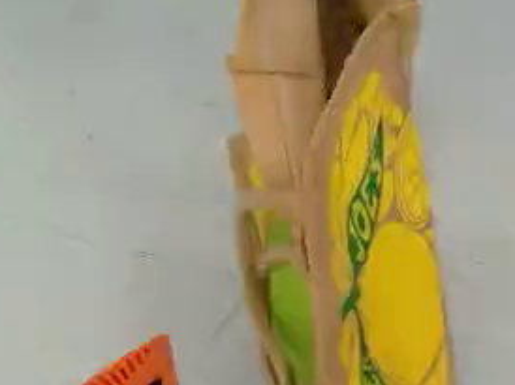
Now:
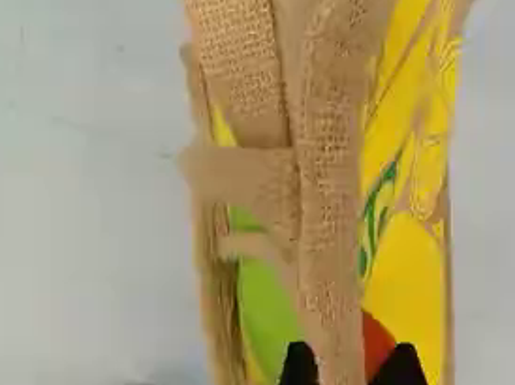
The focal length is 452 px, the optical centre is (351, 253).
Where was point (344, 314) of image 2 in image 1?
moved
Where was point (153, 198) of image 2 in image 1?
[125, 308]
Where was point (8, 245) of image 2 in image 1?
out of view
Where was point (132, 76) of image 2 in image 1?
[103, 166]
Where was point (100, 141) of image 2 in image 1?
[64, 244]
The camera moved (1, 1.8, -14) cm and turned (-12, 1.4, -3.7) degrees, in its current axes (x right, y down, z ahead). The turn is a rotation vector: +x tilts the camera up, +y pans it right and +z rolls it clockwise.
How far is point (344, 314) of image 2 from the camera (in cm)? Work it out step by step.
Match in image 1: it moved, so can't triangulate
Depth ≈ 10.7 cm
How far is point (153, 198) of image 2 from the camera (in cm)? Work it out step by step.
Match in image 1: (125, 308)
Lens distortion: small
With the camera's turn undone = (125, 308) rotated by (12, -1.4, 3.7) degrees = (111, 198)
Parallax in x = 111 - 153 = -42 px
Pixels from centre = 111 - 351 = -240 px
Depth = (focal length · move right - pixels from centre · move ahead) / parallax = (452 · 1 - (-240) · (-14)) / (-42) = (452 - 3360) / (-42) = -2908 / (-42) = 69.2 cm
